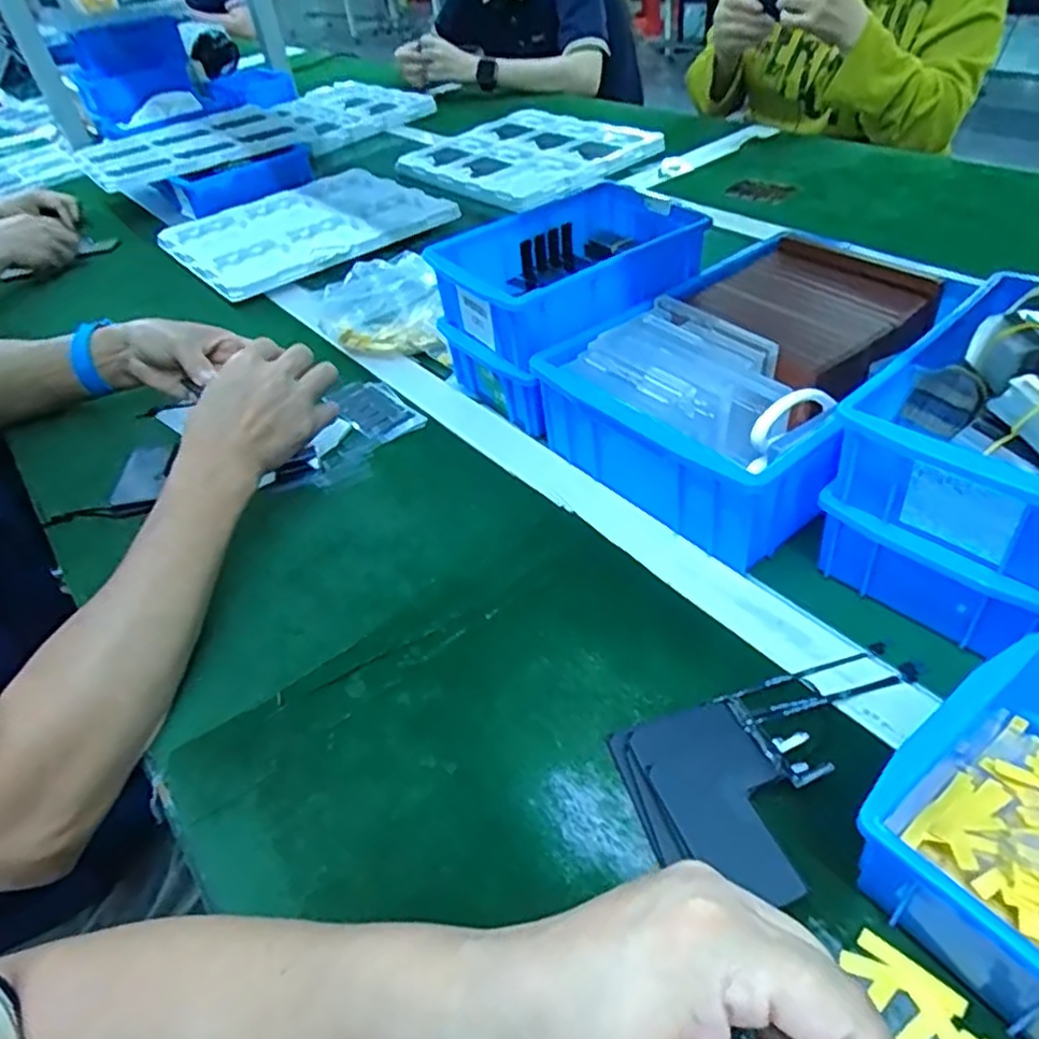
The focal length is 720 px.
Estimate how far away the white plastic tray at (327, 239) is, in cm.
95.9
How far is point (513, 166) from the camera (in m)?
1.07
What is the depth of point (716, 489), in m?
0.48
